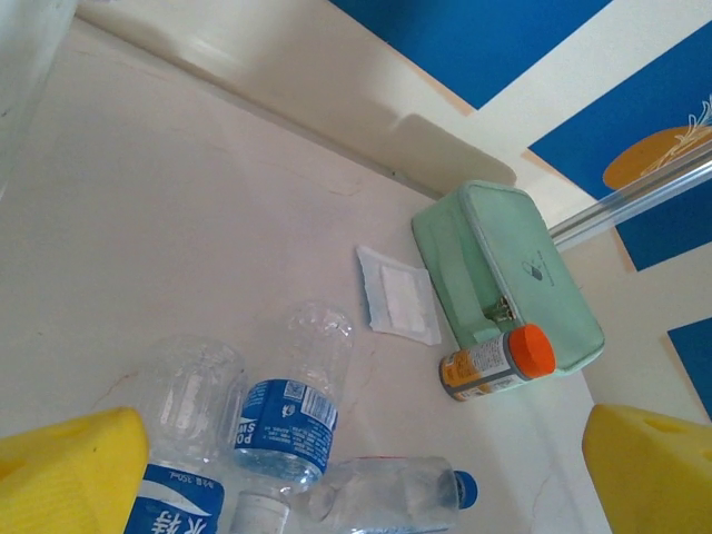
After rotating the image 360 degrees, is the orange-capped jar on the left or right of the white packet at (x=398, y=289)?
right
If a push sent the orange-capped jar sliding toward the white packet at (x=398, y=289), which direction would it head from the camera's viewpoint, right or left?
left
